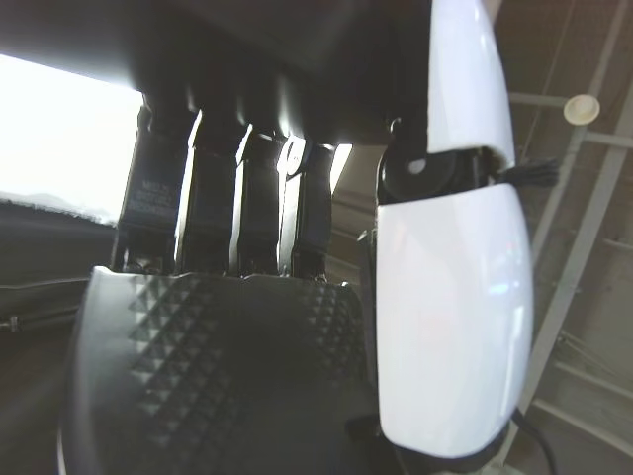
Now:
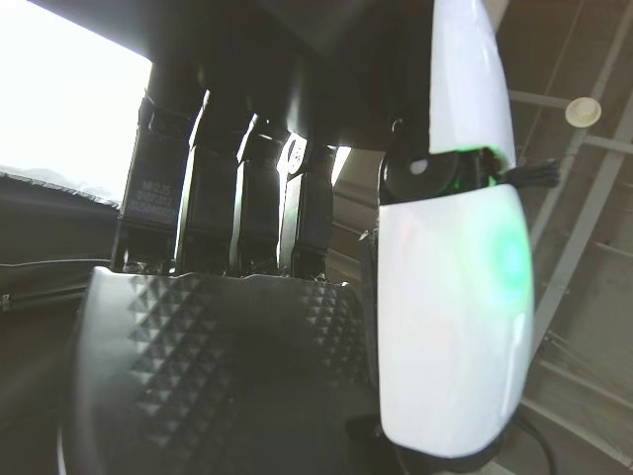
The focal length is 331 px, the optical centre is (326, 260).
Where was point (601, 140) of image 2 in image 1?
[602, 136]
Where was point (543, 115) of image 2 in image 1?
[542, 114]
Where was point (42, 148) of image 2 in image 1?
[42, 174]
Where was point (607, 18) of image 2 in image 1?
[600, 15]
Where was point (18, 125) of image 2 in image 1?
[18, 153]
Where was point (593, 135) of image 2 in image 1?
[594, 131]
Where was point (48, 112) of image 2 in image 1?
[47, 139]
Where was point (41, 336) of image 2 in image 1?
[48, 356]
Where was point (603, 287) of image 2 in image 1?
[615, 284]
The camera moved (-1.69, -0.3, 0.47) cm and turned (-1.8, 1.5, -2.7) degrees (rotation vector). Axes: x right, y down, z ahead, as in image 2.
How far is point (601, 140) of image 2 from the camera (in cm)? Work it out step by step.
Same point in image 1: (602, 136)
Lens distortion: too large to triangulate
Depth ≈ 174.5 cm
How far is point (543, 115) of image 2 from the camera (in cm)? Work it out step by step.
Same point in image 1: (542, 114)
Lens distortion: small
Without the rotation = (542, 114) rotated by (1.8, -1.5, 2.7) degrees = (540, 114)
Shift in x = 540 − 543 = -3 px, too small to triangulate
Depth ≈ 205.8 cm
